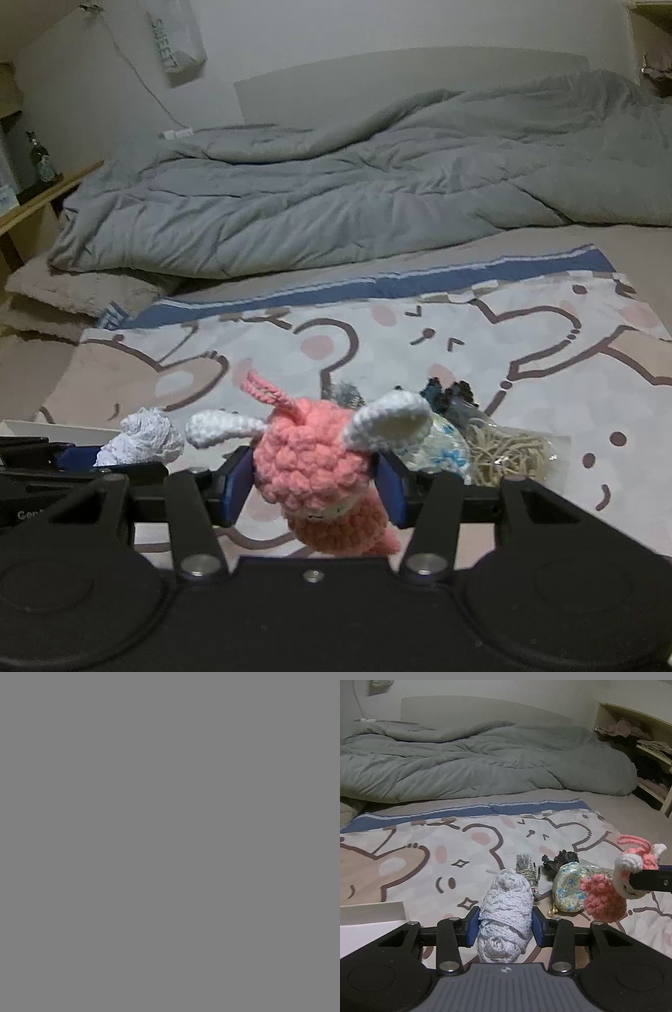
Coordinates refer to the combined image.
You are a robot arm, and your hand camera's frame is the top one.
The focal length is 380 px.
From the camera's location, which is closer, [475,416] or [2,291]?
[475,416]

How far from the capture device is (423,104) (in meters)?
0.890

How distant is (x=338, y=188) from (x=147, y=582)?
80.7cm

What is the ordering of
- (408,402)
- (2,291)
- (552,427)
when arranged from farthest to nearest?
(2,291) > (552,427) > (408,402)

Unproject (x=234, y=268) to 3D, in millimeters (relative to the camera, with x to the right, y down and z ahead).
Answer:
(-200, -135, 743)

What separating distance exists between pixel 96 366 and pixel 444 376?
0.551 metres

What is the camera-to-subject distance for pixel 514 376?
1.327 ft

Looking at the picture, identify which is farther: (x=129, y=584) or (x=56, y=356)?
(x=56, y=356)

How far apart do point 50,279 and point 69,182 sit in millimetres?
511

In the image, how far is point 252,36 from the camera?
2.915 ft

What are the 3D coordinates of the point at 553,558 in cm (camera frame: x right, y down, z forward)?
(3.8, 3.7, 5.1)

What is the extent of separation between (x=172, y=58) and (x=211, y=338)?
36.19 inches

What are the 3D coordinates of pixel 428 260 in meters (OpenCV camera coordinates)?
(0.163, -0.134, 0.665)

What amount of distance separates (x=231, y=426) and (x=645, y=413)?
0.406 m

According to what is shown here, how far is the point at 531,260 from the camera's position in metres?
0.583

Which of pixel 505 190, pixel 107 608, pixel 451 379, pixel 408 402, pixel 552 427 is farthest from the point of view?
pixel 505 190

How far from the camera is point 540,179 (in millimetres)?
642

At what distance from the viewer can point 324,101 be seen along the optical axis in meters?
1.001

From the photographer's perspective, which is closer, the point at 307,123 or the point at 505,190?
the point at 505,190

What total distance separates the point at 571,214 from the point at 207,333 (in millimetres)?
715

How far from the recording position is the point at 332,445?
0.413 feet

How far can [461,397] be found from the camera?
0.340m

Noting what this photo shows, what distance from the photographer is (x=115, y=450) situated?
20.9 centimetres
